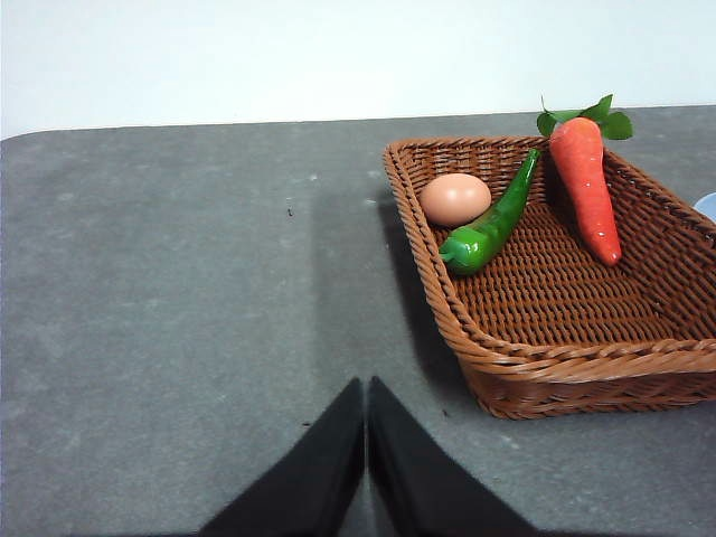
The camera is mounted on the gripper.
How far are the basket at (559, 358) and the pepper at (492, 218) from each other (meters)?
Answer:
about 0.181 meters
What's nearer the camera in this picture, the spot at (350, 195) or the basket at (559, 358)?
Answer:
the basket at (559, 358)
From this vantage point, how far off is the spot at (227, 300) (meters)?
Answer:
about 0.361 meters
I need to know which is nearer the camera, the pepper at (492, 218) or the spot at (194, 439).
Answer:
the spot at (194, 439)
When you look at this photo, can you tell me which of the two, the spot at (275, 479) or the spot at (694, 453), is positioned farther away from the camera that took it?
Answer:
the spot at (694, 453)
